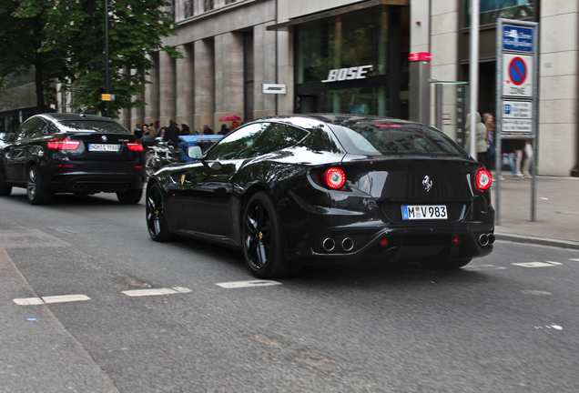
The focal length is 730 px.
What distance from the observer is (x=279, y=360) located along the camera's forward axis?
12.5 ft

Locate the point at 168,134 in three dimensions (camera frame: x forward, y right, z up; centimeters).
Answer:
(2569, -427, 221)

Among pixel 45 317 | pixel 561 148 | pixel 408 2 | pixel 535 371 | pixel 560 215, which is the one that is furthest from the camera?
pixel 408 2

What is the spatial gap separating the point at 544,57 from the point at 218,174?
45.8 feet

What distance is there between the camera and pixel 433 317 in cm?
482

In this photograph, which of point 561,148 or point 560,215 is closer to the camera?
point 560,215

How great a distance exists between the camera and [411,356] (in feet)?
12.9

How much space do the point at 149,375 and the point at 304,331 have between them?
3.79ft

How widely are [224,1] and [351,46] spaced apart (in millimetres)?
10546

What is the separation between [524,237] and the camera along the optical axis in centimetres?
911

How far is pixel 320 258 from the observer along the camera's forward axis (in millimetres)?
5562

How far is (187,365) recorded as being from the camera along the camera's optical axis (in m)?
3.72

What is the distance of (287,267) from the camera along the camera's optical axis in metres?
5.95

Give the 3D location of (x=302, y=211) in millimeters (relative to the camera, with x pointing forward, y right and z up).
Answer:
(5609, 102, -116)

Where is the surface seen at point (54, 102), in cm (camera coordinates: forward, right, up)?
(3816, -1237, 495)

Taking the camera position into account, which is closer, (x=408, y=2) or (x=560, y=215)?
(x=560, y=215)

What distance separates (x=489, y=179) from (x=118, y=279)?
3.22 metres

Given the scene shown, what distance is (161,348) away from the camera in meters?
4.01

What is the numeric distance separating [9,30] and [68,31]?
5.19 m

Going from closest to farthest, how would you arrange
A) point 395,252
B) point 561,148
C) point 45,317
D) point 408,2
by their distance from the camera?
point 45,317 < point 395,252 < point 561,148 < point 408,2

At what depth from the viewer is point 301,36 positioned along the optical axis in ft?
95.9

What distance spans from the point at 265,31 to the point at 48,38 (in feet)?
29.2
